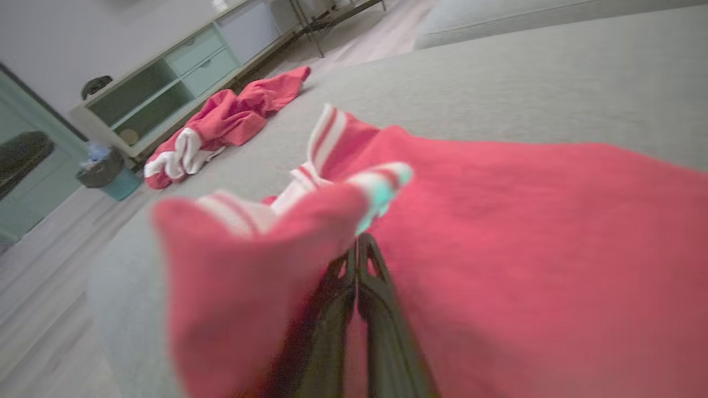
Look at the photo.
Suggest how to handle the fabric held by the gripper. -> Grip firmly and lift slowly.
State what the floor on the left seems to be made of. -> It seems to be made of wood or wood-look planks.
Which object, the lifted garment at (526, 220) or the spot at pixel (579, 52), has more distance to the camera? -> the spot at pixel (579, 52)
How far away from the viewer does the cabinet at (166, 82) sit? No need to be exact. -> around 176 cm
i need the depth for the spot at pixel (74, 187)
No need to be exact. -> around 226 cm
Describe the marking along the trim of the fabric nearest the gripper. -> The trim has red and white stripes.
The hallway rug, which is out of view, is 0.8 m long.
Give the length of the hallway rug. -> The hallway rug is 0.8 m long.
